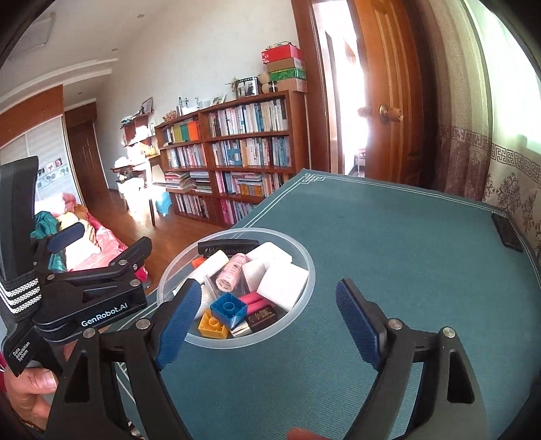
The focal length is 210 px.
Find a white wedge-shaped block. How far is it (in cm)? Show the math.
Pixel: (282, 283)
Endpoints: (272, 302), (293, 264)
Span in the image = √((293 − 272)² + (302 − 264)²) = 43 px
Physical span ≈ 5.2 cm
Distance from the camera = focal length × physical span / span in the image = 210 × 5.2 / 43 = 25.4 cm
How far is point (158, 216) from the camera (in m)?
2.360
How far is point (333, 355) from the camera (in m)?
0.189
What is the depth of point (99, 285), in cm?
9.2
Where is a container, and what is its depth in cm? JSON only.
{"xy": [181, 268], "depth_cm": 32.4}
